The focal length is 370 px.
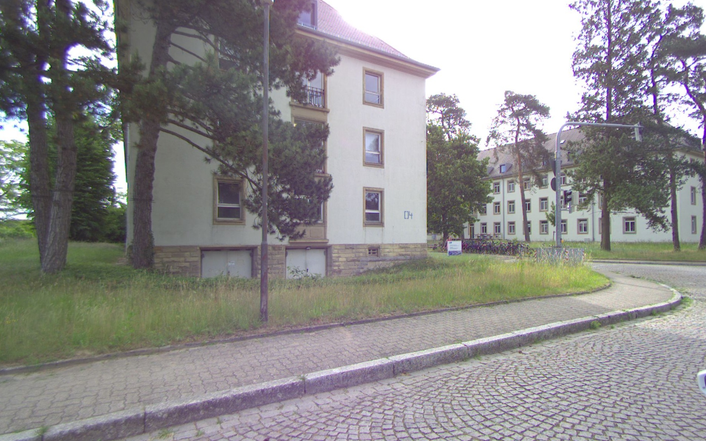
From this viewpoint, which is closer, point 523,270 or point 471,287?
point 471,287

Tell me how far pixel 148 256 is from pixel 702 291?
57.5ft

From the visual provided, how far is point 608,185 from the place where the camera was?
27.1 metres

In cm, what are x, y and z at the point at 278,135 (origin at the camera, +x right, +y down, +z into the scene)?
(-202, -221, 1018)

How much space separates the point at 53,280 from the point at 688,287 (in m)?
17.8

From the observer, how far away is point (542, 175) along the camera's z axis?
60073 mm

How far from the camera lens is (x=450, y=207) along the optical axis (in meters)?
41.7

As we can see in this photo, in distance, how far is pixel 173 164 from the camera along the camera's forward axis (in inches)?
665

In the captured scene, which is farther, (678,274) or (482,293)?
(678,274)

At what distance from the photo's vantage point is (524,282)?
9510 millimetres

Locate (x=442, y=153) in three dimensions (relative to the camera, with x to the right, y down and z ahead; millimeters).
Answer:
(9534, -6879, 40157)

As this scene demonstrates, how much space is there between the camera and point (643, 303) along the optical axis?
7996 millimetres

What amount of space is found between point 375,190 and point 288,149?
1319cm

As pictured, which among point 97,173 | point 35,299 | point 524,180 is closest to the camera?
point 35,299

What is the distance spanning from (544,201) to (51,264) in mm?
62224

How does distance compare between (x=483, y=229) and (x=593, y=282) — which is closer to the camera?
(x=593, y=282)

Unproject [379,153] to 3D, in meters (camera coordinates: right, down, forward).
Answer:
(1.59, -3.93, 22.93)

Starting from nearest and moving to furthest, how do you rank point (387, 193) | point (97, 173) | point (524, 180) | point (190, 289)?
point (190, 289), point (387, 193), point (97, 173), point (524, 180)

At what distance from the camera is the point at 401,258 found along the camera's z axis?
2340cm

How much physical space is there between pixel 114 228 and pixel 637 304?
279ft

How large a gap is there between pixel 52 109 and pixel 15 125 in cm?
87

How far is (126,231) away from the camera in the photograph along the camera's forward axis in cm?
1587

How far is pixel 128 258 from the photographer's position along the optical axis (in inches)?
624
